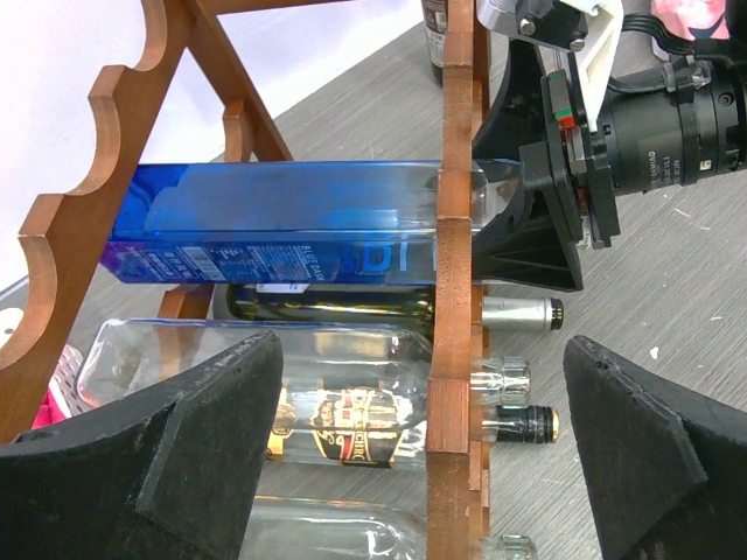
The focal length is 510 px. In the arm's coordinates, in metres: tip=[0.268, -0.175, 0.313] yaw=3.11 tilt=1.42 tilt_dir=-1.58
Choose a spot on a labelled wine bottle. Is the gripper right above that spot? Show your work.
Labelled wine bottle: at (318, 530)
Going straight down, the gripper lands at: (435, 382)
Gap right in the image ≈ -0.071 m
Gap up in the image ≈ -0.038 m
Image right, in the arm's axes = (cos(yaw), sin(yaw)) = (cos(3.11), sin(3.11)) = (-1.000, 0.032)
Image up, in the arm's axes = (-sin(yaw), cos(yaw)) = (-0.032, -1.000)
Move = gap right · image right + gap up · image up = -0.071 · (-1.000, 0.032) + (-0.038) · (-0.032, -1.000) = (0.072, 0.036) m
New position = tip + move = (0.268, -0.175) + (0.072, 0.036) = (0.340, -0.139) m
Length of the move = √(0.072² + 0.036²) = 0.080 m
Lined up (within 0.02 m)? 0.080 ≥ 0.02, so no
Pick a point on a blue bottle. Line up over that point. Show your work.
Blue bottle: at (290, 222)
Going straight down, the gripper lands at: (435, 382)
Gap right in the image ≈ -0.096 m
Gap up in the image ≈ 0.128 m
Image right, in the arm's axes = (cos(yaw), sin(yaw)) = (cos(3.11), sin(3.11)) = (-1.000, 0.032)
Image up, in the arm's axes = (-sin(yaw), cos(yaw)) = (-0.032, -1.000)
Move = gap right · image right + gap up · image up = -0.096 · (-1.000, 0.032) + 0.128 · (-0.032, -1.000) = (0.092, -0.131) m
New position = tip + move = (0.268, -0.175) + (0.092, -0.131) = (0.360, -0.306) m
Length of the move = √(0.092² + (-0.131)²) = 0.160 m
Lined up to begin with (within 0.02 m)? 0.160 ≥ 0.02, so no
